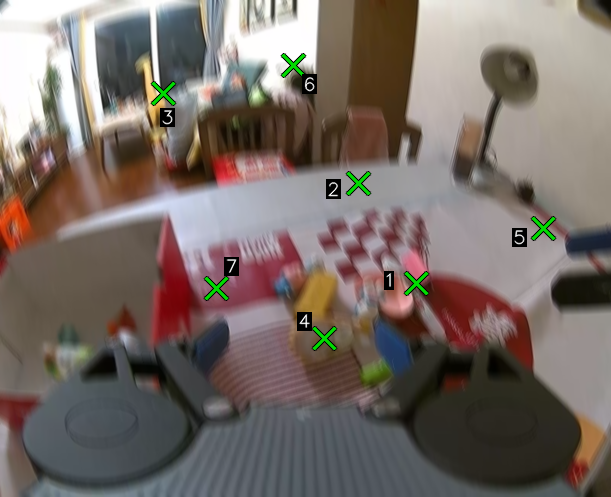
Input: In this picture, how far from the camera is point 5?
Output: about 503 mm
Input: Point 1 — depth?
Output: about 342 mm
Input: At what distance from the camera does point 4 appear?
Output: about 273 mm
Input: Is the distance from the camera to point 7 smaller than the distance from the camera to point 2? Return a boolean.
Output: true
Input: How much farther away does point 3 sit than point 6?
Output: about 1620 mm
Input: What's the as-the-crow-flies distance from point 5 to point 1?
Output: about 476 mm
